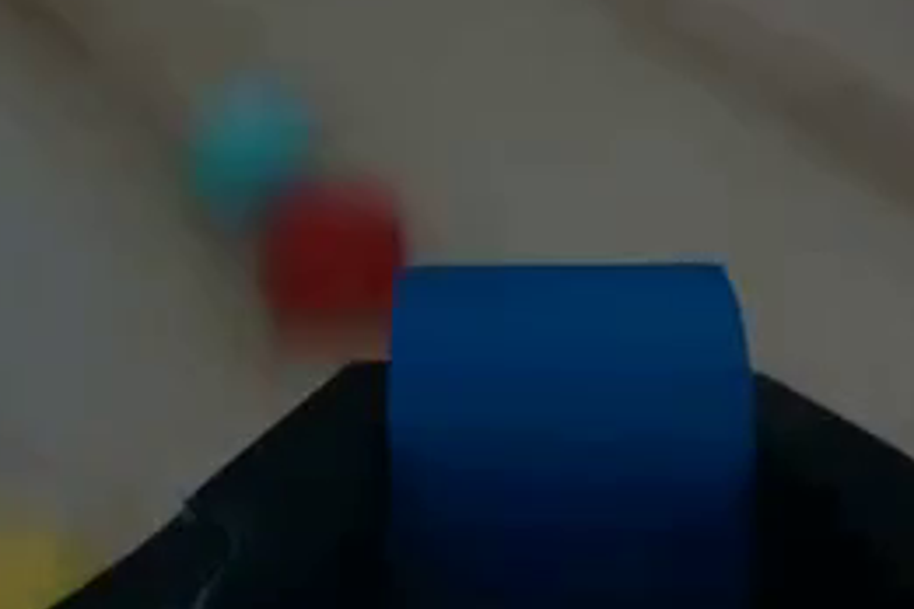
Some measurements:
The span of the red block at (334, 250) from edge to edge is 1.4in.
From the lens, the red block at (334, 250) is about 11.5in away.
